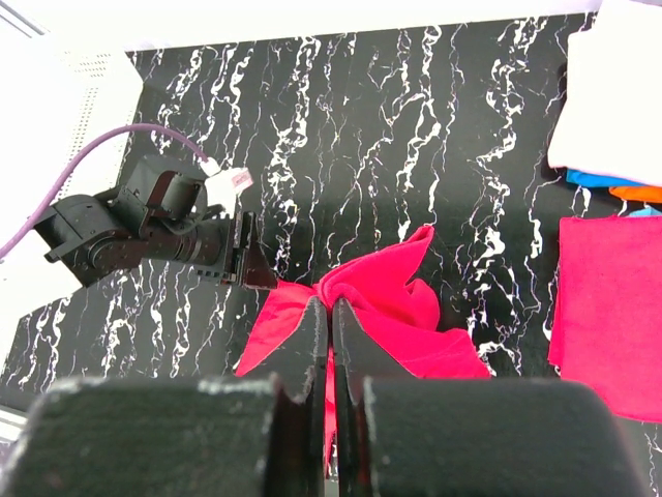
Input: Can you tell me which is farther away, the spot at <293, 100> or the spot at <46, 163>? Answer in a sentence.
Output: The spot at <46, 163>, it's more distant.
Input: How far does the camera sit from the spot at <31, 452>? Tell me briefly.
Output: Roughly 3.1 centimeters from the viewpoint.
Input: I'd like to know the distance between the spot at <632, 357> and the spot at <390, 437>. Tell me briefly.
Output: Just about 52.4 centimeters.
Input: please estimate depth for the spot at <390, 437>
Tell me briefly.
Output: 3.2 centimeters from the camera.
Input: What's the camera's distance to the spot at <38, 321>? Tell me briefly.
Output: Maybe 76.1 centimeters.
